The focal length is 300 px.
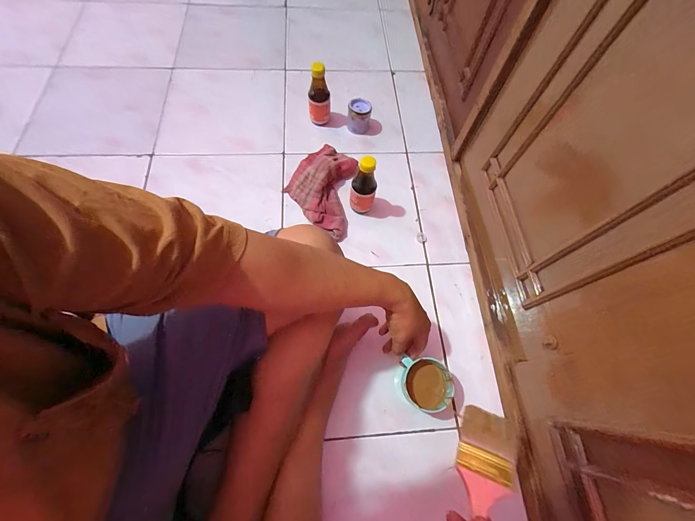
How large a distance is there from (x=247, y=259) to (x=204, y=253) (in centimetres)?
4.0

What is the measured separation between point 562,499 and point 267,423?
0.424 metres

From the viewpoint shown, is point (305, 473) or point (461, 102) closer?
point (305, 473)

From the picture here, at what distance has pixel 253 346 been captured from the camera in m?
0.405

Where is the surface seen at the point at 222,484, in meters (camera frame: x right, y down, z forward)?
(-0.159, 0.287, 0.384)

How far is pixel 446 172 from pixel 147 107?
3.461ft

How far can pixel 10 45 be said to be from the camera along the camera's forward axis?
1003mm

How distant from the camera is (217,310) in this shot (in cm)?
38.6

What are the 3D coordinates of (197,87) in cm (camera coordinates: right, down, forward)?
(-49.2, -56.6, 98.1)

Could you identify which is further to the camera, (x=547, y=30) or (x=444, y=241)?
(x=444, y=241)

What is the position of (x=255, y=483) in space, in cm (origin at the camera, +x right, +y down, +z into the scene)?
(-12.1, 29.3, 39.4)

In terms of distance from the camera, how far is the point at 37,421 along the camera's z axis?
0.197 m

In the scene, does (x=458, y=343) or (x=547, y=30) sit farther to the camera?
(x=458, y=343)

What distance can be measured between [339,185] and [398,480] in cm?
57.4

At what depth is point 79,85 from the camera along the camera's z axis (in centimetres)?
105.8

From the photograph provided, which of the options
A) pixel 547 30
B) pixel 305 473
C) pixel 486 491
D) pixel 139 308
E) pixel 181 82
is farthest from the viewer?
pixel 181 82

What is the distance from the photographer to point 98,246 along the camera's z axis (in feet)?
0.668

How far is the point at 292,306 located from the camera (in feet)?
1.127

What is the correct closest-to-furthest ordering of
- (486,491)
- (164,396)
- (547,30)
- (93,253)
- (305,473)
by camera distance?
(93,253) < (486,491) < (164,396) < (305,473) < (547,30)

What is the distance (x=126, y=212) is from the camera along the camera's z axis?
0.221m

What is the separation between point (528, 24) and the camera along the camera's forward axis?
458 millimetres

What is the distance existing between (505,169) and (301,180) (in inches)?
16.25

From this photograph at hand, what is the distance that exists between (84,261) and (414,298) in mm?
348
